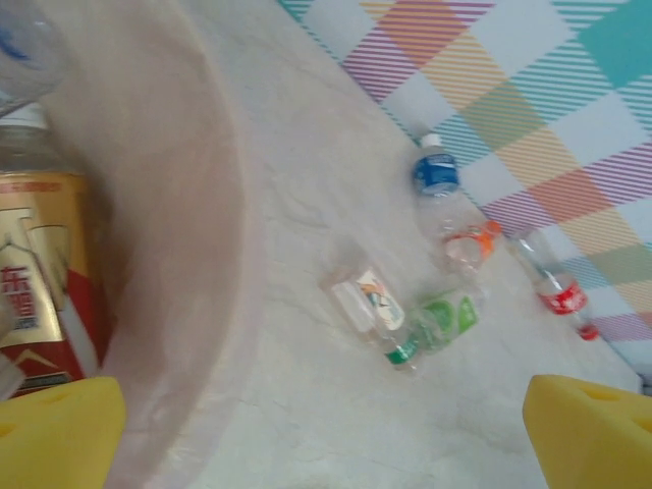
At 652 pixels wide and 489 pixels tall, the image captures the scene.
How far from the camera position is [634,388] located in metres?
0.83

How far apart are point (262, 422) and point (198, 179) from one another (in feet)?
1.08

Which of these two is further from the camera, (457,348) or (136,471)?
(457,348)

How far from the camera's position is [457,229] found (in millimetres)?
641

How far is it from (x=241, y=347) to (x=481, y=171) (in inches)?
24.61

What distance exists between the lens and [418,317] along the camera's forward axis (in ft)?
1.71

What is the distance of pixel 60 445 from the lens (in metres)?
0.07

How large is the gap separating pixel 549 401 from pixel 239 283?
9.6cm

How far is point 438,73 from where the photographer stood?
0.57 m

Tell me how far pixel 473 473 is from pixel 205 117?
59.9 cm

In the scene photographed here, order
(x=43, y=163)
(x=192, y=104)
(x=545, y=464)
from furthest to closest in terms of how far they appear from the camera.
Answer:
(x=43, y=163) → (x=192, y=104) → (x=545, y=464)

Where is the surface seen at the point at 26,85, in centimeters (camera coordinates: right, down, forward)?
(-13.0, -7.1, 17.5)

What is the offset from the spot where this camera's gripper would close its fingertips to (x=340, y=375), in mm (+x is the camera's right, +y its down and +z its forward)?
(24, 122, 393)

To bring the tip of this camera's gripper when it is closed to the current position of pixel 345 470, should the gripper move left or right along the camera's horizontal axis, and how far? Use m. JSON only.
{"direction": "right", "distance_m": 0.029}

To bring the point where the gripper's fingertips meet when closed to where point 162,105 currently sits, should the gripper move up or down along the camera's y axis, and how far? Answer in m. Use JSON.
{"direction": "up", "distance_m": 0.102}

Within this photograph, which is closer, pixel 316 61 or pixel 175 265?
pixel 175 265

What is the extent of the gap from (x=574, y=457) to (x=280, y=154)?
1.577 ft

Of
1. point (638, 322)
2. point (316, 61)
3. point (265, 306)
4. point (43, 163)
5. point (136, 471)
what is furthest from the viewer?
point (638, 322)

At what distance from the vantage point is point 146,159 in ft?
0.73

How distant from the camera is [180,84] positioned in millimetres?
170

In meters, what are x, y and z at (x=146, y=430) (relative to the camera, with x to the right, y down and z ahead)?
(-0.056, 0.059, 0.127)

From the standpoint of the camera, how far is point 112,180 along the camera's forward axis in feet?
0.85

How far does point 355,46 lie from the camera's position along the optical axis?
59.8 cm

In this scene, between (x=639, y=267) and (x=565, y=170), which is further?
(x=639, y=267)

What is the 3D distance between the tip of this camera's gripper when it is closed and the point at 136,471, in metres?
0.07

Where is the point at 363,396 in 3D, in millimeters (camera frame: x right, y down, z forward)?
(53, 187, 495)

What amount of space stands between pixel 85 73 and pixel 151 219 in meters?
0.08
